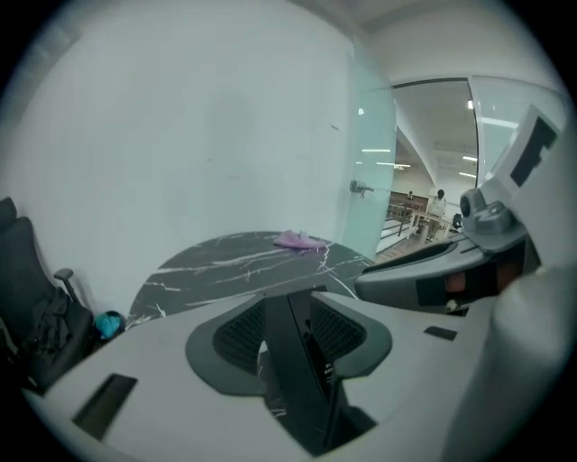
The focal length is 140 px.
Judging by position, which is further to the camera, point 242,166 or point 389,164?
point 389,164

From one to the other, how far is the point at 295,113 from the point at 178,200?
0.771 metres

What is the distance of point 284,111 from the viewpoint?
2.008 feet

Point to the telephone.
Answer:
(303, 361)

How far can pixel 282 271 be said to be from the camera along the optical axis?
422 millimetres

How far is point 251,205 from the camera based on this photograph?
702 millimetres

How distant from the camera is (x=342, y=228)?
3.646ft

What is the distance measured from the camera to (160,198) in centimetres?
47.3

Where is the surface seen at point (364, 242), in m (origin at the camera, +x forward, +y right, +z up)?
(1.287, 0.802, -0.146)

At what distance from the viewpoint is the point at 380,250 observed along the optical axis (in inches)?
82.67

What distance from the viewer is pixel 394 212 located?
3164mm

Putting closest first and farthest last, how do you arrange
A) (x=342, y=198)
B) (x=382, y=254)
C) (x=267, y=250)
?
(x=267, y=250) < (x=342, y=198) < (x=382, y=254)

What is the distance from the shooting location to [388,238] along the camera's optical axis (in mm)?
2458

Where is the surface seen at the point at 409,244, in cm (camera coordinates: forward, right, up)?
(248.1, 281.3, -38.6)

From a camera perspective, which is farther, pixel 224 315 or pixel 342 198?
pixel 342 198

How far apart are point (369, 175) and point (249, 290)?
1.284 m

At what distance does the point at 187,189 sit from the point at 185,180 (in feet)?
0.128

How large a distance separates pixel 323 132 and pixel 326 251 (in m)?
0.751
